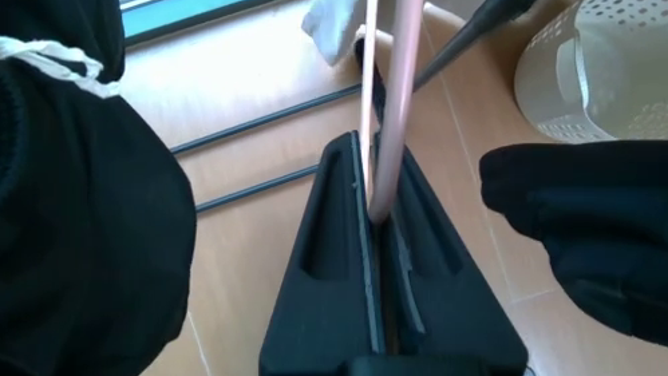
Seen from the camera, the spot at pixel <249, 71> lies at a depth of 115 cm.
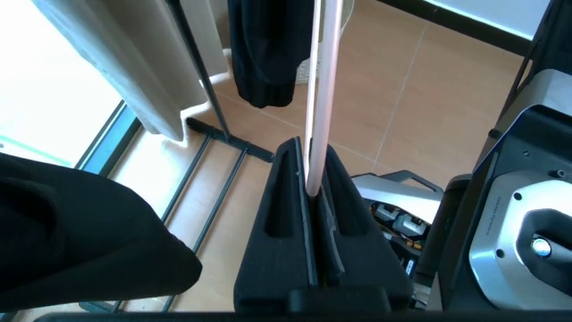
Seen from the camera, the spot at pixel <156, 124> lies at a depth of 110 cm.
